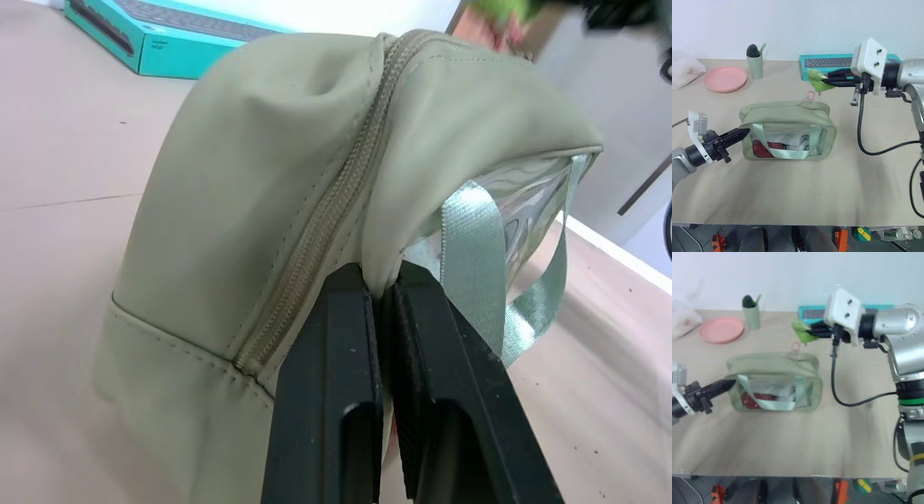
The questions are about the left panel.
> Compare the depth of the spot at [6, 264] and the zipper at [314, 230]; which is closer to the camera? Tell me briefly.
Closer: the zipper at [314, 230]
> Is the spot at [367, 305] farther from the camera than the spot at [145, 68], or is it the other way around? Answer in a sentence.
The spot at [145, 68] lies farther out.
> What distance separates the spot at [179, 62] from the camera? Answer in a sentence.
It's 45.4 cm away.
